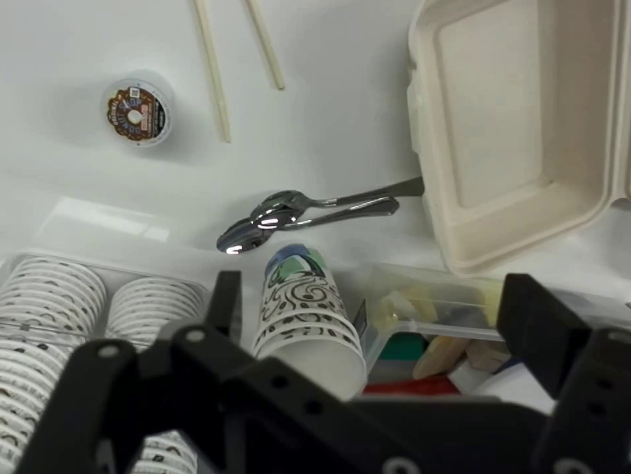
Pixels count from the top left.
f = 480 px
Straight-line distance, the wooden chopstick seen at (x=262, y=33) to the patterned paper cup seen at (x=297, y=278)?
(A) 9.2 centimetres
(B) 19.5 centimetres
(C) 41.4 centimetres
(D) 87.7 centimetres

(B) 19.5 centimetres

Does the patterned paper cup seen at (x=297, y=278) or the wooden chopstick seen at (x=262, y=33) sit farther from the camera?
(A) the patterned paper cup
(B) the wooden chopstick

(A) the patterned paper cup

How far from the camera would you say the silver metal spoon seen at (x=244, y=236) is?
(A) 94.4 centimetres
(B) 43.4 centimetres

(B) 43.4 centimetres

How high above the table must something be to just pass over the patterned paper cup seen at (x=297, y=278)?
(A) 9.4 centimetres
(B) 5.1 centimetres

(A) 9.4 centimetres

